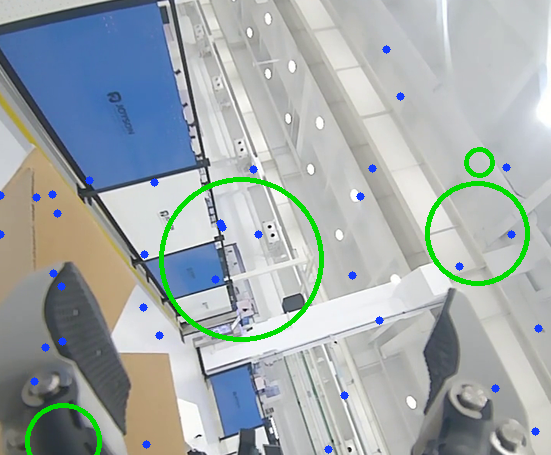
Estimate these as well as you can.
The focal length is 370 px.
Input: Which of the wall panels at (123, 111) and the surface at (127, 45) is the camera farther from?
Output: the wall panels at (123, 111)
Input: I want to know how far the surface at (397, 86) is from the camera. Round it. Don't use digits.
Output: six hundred nine centimetres
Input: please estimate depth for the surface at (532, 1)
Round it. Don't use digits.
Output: four hundred sixteen centimetres
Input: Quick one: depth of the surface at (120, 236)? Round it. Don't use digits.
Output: three hundred eighty-four centimetres
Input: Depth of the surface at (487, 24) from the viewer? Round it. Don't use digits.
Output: four hundred sixty-eight centimetres
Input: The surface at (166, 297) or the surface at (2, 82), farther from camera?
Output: the surface at (166, 297)
